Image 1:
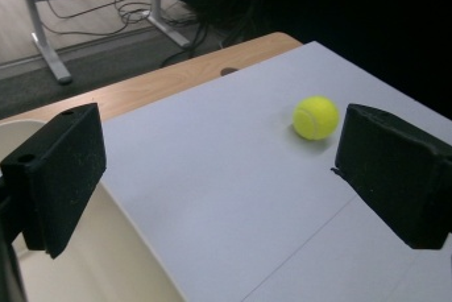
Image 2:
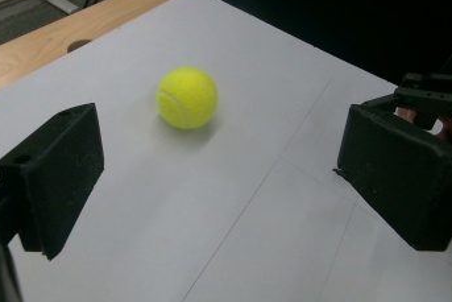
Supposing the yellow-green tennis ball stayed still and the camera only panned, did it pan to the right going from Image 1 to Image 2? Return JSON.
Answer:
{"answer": "yes"}
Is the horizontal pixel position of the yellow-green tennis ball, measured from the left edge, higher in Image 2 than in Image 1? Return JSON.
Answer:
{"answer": "no"}
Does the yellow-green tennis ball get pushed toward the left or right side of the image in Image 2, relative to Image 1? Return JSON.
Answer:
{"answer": "left"}
